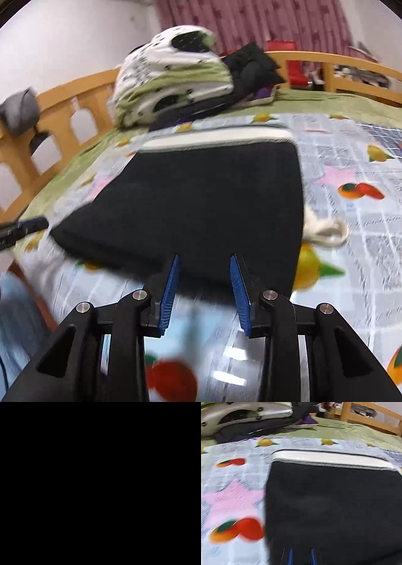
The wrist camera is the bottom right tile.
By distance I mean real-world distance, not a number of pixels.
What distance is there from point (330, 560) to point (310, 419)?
78.8cm

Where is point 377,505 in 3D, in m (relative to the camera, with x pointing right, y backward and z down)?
(0.132, -0.247, 0.033)

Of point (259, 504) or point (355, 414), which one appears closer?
point (259, 504)

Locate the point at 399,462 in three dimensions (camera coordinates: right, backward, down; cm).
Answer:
(44.4, -61.3, -11.4)

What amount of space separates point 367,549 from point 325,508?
0.283 ft

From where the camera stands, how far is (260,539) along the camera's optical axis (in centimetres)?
20.4

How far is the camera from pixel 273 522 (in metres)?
0.203

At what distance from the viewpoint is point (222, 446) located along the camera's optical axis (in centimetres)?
47.7

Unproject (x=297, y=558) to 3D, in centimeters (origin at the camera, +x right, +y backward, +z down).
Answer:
(-0.5, -14.9, 7.8)

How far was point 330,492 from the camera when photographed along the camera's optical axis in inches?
10.31

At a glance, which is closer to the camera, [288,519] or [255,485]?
[288,519]

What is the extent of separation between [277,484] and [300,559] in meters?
0.150

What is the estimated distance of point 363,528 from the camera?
0.649 feet

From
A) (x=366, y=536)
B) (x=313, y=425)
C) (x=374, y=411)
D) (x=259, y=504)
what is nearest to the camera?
(x=366, y=536)

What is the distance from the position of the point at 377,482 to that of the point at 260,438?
45.8 centimetres

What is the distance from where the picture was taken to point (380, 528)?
20.1 centimetres

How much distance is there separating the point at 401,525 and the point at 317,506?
0.477 ft

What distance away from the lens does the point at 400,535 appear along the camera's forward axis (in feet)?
0.632

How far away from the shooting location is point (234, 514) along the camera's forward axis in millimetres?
238

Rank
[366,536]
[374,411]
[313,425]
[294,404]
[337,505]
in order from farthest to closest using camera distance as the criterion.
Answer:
[374,411], [313,425], [294,404], [337,505], [366,536]

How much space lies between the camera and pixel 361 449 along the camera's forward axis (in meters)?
0.621

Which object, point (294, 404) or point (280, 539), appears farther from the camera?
point (294, 404)

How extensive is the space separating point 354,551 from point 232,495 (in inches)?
9.29
